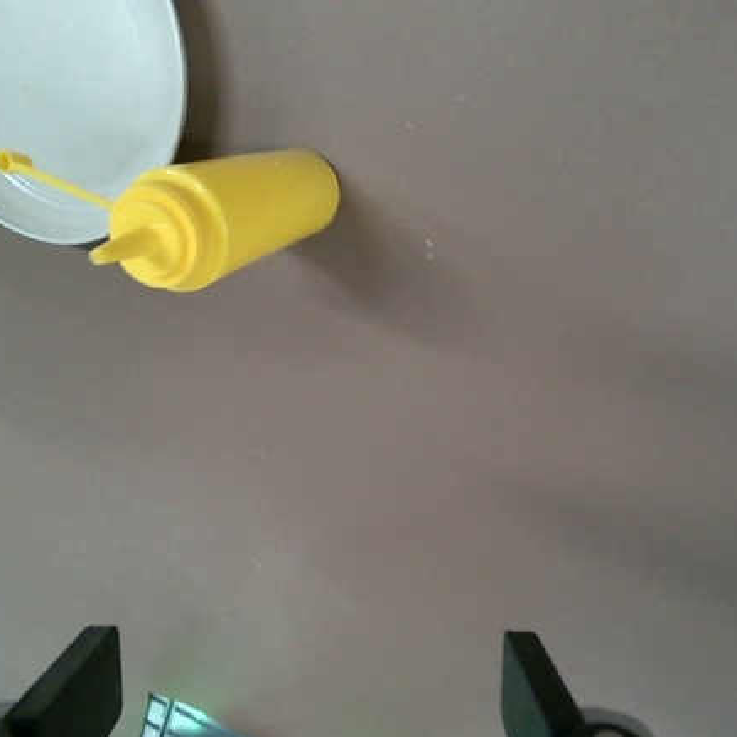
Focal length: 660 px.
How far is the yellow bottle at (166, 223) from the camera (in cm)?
24.0
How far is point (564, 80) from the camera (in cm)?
30.8
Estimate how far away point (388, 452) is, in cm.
41.8
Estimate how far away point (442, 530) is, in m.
0.429
